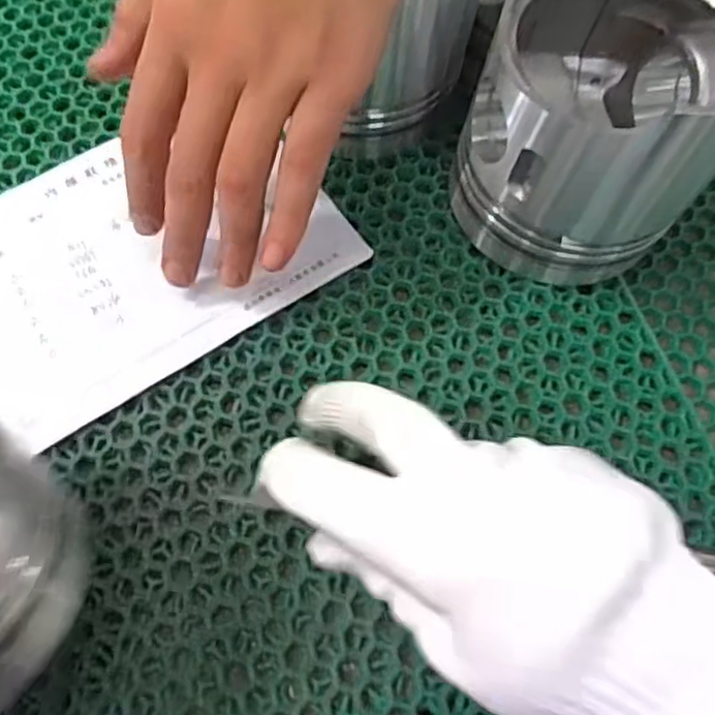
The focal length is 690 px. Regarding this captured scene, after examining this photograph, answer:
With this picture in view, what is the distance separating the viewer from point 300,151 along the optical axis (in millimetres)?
252

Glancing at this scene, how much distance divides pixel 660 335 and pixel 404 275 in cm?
11.8

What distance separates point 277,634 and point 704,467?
0.618 ft

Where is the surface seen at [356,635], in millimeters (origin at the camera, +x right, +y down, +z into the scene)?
(-2, 107, 266)

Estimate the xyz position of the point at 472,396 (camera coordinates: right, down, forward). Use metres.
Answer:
(0.048, 0.017, 0.306)

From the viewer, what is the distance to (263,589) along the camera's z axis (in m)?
0.269

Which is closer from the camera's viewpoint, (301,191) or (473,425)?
(301,191)

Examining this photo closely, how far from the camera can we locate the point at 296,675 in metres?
0.258

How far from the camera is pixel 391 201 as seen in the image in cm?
34.2

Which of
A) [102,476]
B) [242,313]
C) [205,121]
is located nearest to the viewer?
[205,121]

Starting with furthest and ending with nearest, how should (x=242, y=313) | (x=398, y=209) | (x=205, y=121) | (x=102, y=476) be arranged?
(x=398, y=209)
(x=242, y=313)
(x=102, y=476)
(x=205, y=121)

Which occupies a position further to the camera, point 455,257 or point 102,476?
point 455,257

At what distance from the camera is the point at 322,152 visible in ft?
0.833

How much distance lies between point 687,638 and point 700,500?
0.115 metres

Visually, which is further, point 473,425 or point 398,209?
point 398,209

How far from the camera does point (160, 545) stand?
0.891ft

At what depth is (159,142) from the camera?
0.261 m

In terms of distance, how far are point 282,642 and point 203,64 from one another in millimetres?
215

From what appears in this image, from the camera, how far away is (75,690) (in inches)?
9.78

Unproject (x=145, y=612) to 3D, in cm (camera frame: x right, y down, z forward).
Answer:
(-8.4, 9.9, 26.2)

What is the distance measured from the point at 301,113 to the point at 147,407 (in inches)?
5.47

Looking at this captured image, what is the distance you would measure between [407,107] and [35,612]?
0.269 metres

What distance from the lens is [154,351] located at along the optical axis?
0.978 ft
